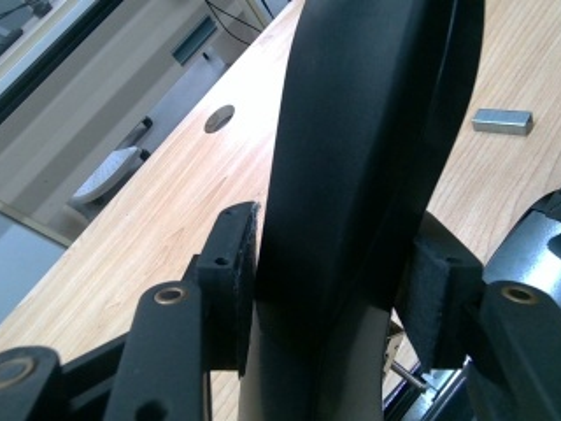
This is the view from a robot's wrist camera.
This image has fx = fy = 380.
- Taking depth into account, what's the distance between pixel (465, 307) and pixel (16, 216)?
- ~1.54 m
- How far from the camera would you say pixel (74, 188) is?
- The camera is 1.39 m from pixel (74, 188).
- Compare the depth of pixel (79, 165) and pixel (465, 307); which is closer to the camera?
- pixel (465, 307)
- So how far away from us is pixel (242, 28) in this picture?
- It's roughly 1.52 m from the lens.
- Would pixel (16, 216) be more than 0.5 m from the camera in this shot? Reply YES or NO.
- YES.
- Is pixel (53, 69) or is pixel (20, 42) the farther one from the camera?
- My answer is pixel (20, 42).
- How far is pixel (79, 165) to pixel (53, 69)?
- 0.49 m or so.
